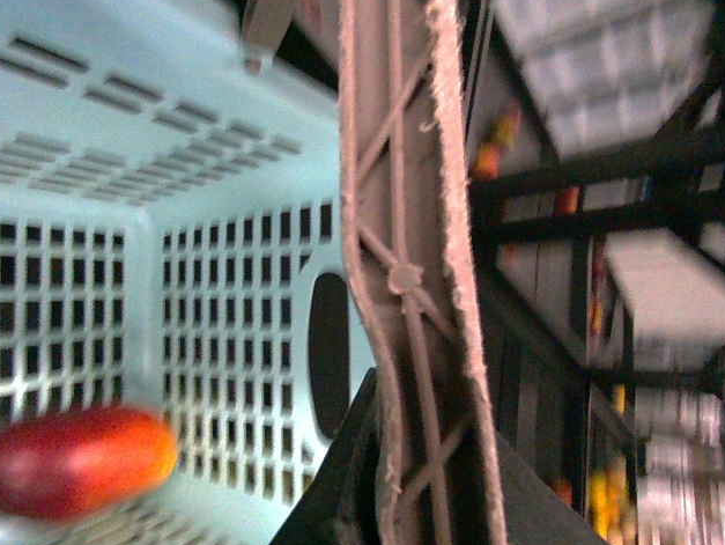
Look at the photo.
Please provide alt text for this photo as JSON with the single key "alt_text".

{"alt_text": "Close view past a beige ribbed gripper finger towards a pale slatted basket, with blurred shelving in the background."}

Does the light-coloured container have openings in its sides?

Yes, the container has many openings in its sides.

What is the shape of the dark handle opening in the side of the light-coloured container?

An elongated oval

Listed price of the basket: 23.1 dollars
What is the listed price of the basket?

23.1 dollars

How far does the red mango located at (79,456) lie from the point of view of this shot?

10.7 in

